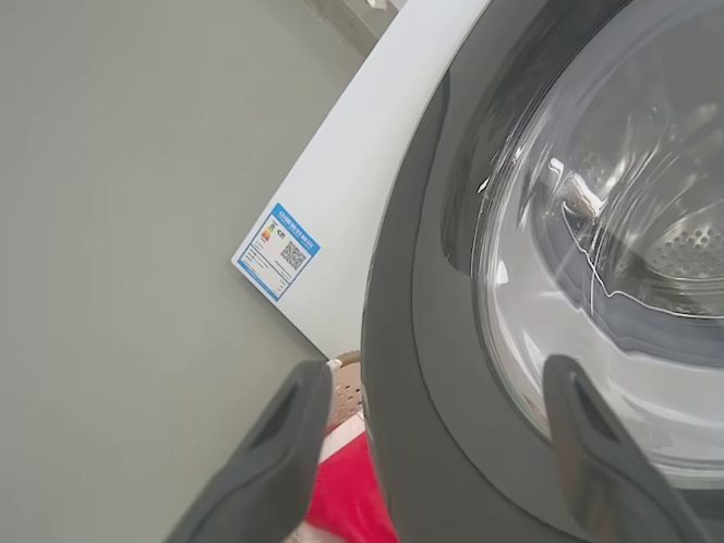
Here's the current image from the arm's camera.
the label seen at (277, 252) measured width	69 mm.
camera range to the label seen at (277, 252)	577 mm.
